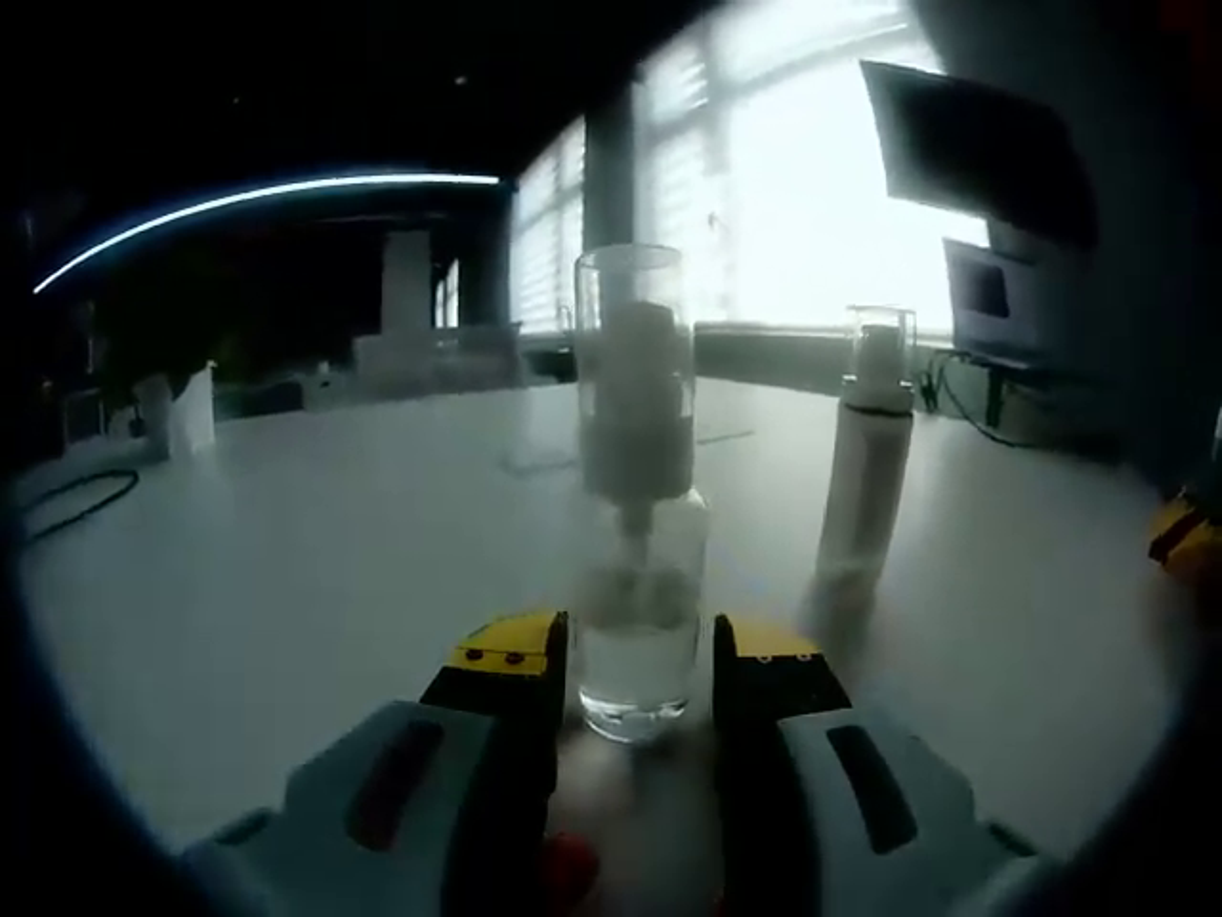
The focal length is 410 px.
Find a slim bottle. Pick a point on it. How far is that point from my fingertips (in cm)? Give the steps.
Where the fingertips would meet: pixel (615, 607), depth ≈ 12.4 cm
Slim bottle: pixel (642, 533), depth ≈ 8.8 cm
Ahead = object depth - fingertip depth = 8.8 - 12.4 = -3.6 cm
Right of the fingertips ≈ 0.7 cm
Down from the fingertips ≈ -3.2 cm
Distance = √(ahead² + right² + down²) = √((-3.6)² + 0.7² + (-3.2)²) = 4.9 cm
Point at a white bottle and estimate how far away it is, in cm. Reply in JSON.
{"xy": [875, 396], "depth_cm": 13.5}
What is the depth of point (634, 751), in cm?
8.8
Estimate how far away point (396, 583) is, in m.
0.16
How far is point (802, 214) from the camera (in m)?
1.29
